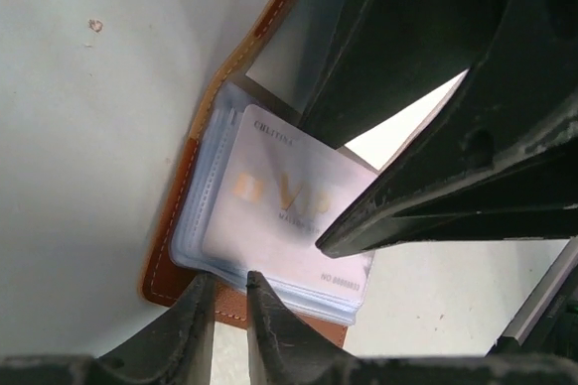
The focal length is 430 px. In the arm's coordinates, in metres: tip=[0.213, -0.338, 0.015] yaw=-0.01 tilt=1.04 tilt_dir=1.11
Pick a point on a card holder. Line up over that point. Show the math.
Card holder: pixel (165, 278)
Where the gripper would land: (229, 280)
Error right in the image ~ -0.021 m
Error up in the image ~ 0.002 m
Image right, in the arm's axes = (cos(yaw), sin(yaw)) = (cos(-0.01), sin(-0.01)) = (1.000, -0.010)
Image up, in the arm's axes = (-sin(yaw), cos(yaw)) = (0.010, 1.000)
Move = error right * image right + error up * image up = -0.021 * (1.000, -0.010) + 0.002 * (0.010, 1.000) = (-0.021, 0.002) m
New position = tip + move = (0.213, -0.338) + (-0.021, 0.002) = (0.192, -0.336) m
Length of the move = sqrt((-0.021)**2 + 0.002**2) = 0.021 m
Already lined up (within 0.02 m)? 0.021 >= 0.02, so no
